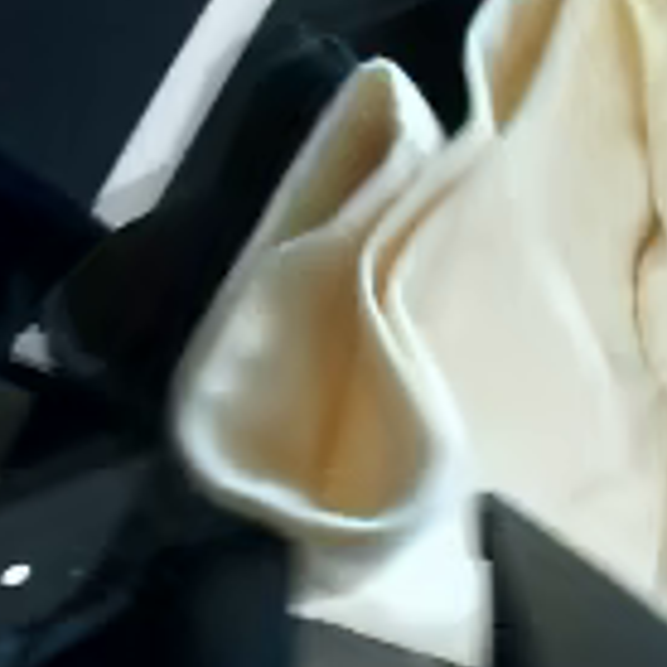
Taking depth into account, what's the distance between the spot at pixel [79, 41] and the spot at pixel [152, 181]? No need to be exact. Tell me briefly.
Roughly 2cm.
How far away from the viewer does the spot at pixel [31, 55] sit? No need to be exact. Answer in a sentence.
I'd say 13cm.
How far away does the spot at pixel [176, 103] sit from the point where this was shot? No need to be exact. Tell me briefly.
14cm.
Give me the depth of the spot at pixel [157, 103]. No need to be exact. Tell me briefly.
About 14cm from the camera.
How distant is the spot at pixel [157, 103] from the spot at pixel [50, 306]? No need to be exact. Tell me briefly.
Looks like 3cm.
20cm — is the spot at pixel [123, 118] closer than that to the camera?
Yes
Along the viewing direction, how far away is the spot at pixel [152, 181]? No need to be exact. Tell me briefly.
Somewhere near 15cm.
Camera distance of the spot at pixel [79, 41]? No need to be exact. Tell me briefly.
Looks like 13cm.
